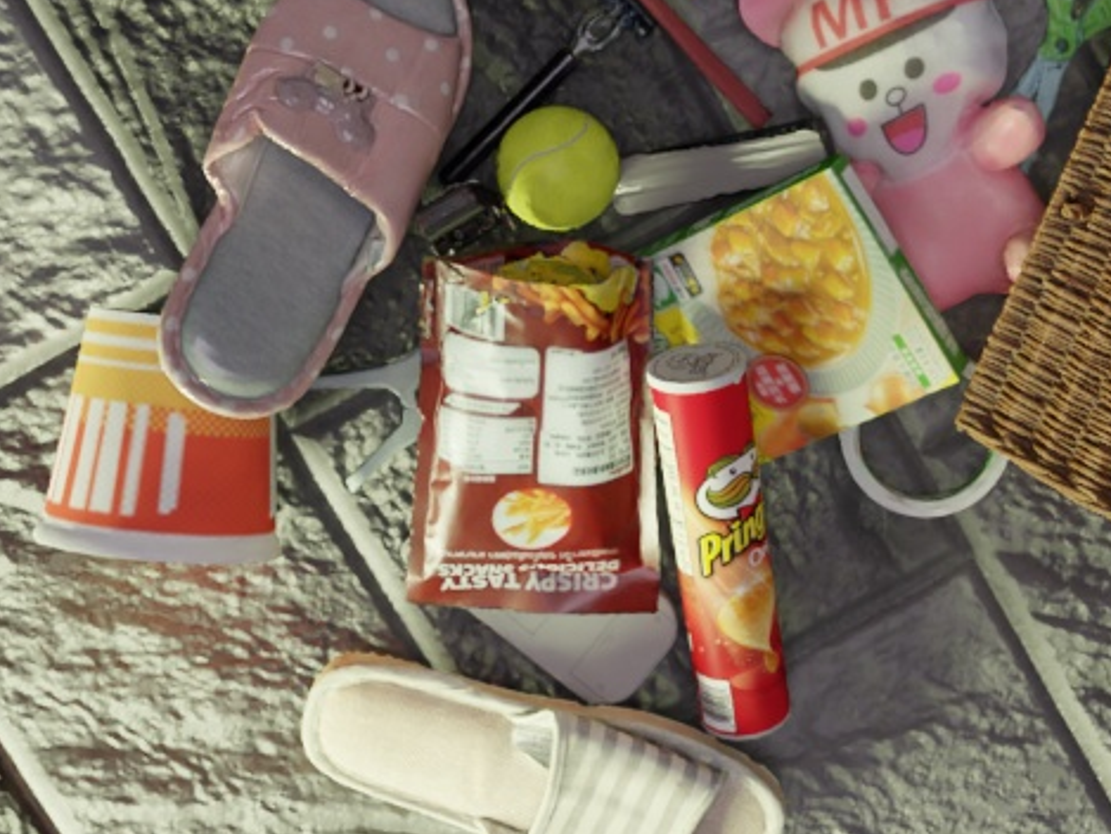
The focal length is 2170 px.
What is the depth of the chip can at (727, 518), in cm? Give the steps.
Edge pixels: (692, 345), (749, 738)
Actual size across the view ≈ 21.2 cm
Size in pixels = √((749 − 692)² + (738 − 345)²) = 397 px
Distance = focal length × actual size ÷ size in pixels = 2170 × 21.2 ÷ 397 = 115.9 cm
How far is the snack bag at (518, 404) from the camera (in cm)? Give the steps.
Edge pixels: (537, 248), (537, 613)
Actual size across the view ≈ 19.2 cm
Size in pixels = 613 − 248 = 365 px
Distance = focal length × actual size ÷ size in pixels = 2170 × 19.2 ÷ 365 = 114.1 cm
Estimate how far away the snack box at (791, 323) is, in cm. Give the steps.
Edge pixels: (725, 208), (853, 428)
Actual size across the view ≈ 13.4 cm
Size in pixels = √((853 − 725)² + (428 − 208)²) = 255 px
Distance = focal length × actual size ÷ size in pixels = 2170 × 13.4 ÷ 255 = 114.0 cm
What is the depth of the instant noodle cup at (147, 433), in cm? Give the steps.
Edge pixels: (152, 313), (152, 562)
Actual size across the view ≈ 13.0 cm
Size in pixels = 562 − 313 = 249 px
Distance = focal length × actual size ÷ size in pixels = 2170 × 13.0 ÷ 249 = 113.3 cm
